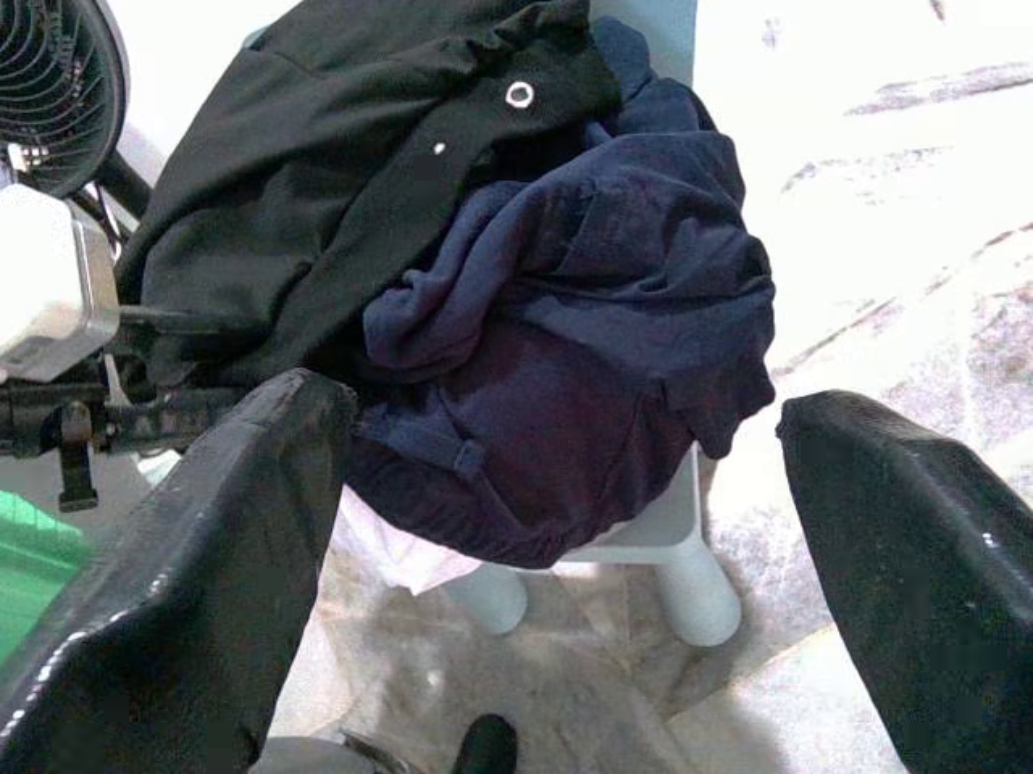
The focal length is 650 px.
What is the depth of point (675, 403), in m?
0.297
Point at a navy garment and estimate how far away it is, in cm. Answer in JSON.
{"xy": [583, 331], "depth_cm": 28.2}
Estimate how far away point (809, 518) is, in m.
0.091
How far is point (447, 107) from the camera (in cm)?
31.2
